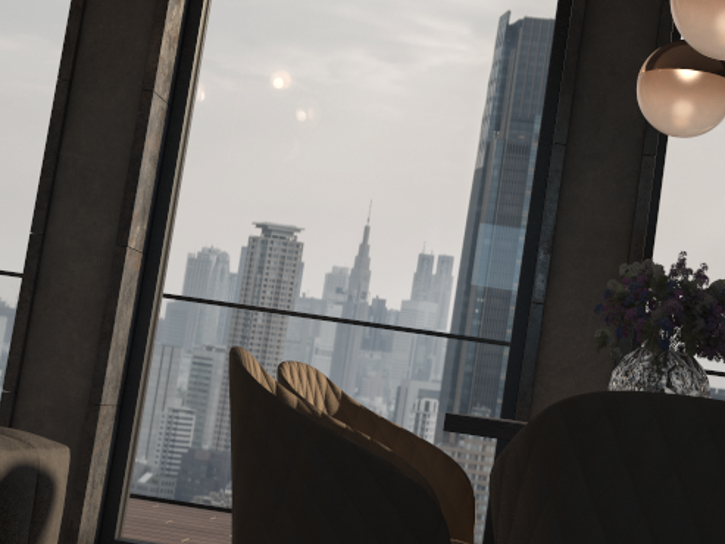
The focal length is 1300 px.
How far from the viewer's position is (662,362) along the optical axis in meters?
2.65

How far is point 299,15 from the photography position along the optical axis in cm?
528

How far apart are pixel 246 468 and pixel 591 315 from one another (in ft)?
8.76

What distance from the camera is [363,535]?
221 centimetres

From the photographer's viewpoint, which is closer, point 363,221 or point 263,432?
point 263,432

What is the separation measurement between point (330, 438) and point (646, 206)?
2.81m

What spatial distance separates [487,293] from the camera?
16.6 ft

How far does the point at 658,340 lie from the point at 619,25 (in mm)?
2485

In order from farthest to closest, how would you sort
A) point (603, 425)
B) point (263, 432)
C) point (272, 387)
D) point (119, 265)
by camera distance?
point (119, 265), point (272, 387), point (263, 432), point (603, 425)

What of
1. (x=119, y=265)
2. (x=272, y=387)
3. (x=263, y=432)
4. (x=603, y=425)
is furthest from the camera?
(x=119, y=265)

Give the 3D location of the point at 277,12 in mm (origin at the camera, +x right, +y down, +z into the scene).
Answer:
(-343, -1051, 5292)

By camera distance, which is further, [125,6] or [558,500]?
[125,6]

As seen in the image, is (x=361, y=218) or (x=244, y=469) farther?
(x=361, y=218)

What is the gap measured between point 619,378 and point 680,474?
43.8 inches

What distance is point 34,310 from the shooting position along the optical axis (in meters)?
4.99

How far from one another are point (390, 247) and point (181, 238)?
837 mm

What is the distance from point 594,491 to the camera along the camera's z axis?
1622 millimetres

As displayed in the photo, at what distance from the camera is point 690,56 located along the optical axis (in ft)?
10.0

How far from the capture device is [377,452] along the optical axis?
8.89 feet

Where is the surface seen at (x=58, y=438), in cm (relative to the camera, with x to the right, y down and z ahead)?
(-113, 62, 492)

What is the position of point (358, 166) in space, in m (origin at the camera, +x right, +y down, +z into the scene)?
(-0.02, -0.42, 5.18)

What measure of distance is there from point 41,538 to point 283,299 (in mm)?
2456

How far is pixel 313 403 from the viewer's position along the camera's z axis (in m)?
3.19
